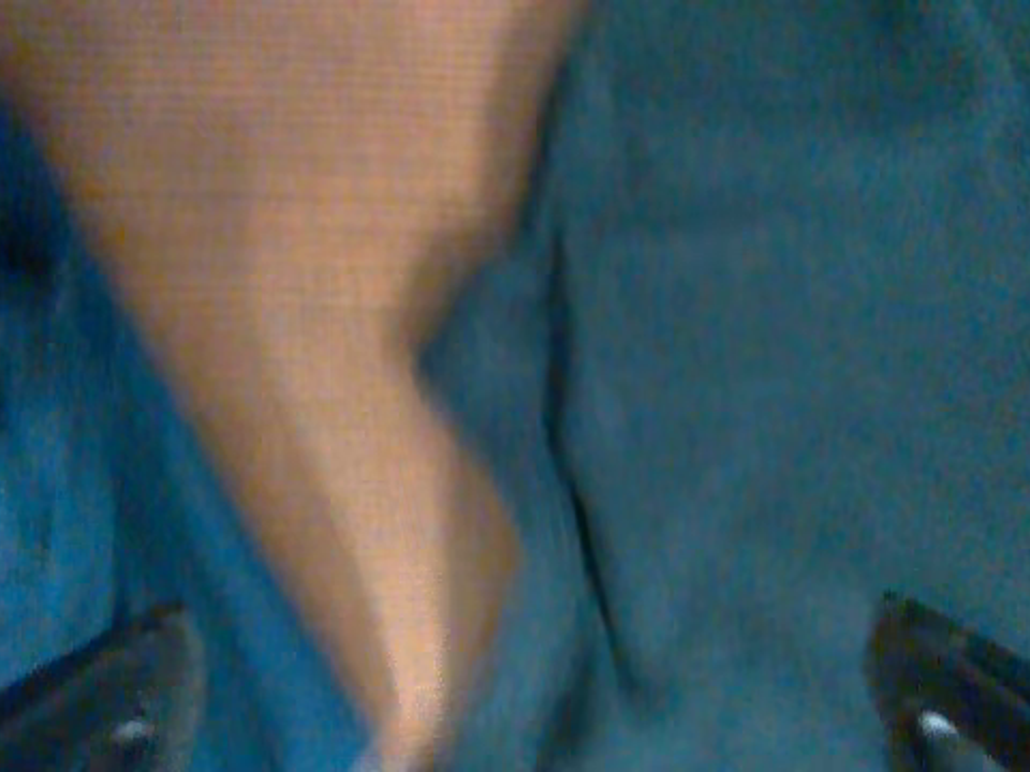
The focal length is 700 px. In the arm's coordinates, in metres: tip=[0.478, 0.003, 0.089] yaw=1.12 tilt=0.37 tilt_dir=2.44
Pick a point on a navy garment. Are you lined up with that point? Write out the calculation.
Navy garment: pixel (43, 522)
Where the gripper would land: (501, 472)
Gap right in the picture ~ -0.094 m
Gap up in the picture ~ 0.000 m
Picture right, in the arm's axes = (cos(yaw), sin(yaw)) = (cos(1.12), sin(1.12)) = (0.436, 0.900)
Picture up, in the arm's axes = (-sin(yaw), cos(yaw)) = (-0.900, 0.436)
Move = gap right * picture right + gap up * picture up = -0.094 * (0.436, 0.900) + 0.000 * (-0.900, 0.436) = (-0.041, -0.085) m
Target = tip + move = (0.478, 0.003) + (-0.041, -0.085) = (0.437, -0.082) m
Distance to move = sqrt((-0.041)**2 + (-0.085)**2) = 0.094 m
Lined up (within 0.02 m)? 0.094 >= 0.02, so no
